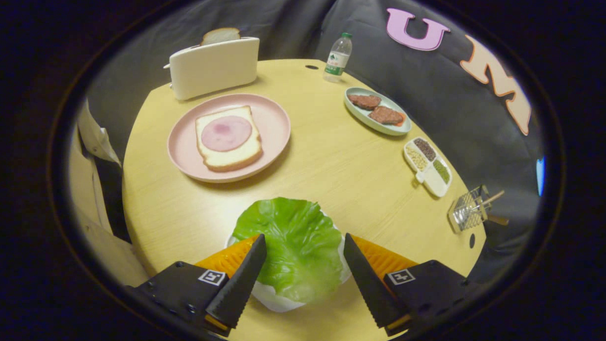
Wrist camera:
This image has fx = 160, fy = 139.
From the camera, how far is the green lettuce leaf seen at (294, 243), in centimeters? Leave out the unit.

13.6

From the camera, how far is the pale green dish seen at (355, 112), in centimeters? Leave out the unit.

33.3

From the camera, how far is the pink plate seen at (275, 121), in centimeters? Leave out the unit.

27.0

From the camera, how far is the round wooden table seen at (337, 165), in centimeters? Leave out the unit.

27.1

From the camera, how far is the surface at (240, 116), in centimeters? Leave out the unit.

25.0

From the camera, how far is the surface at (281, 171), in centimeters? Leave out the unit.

24.2

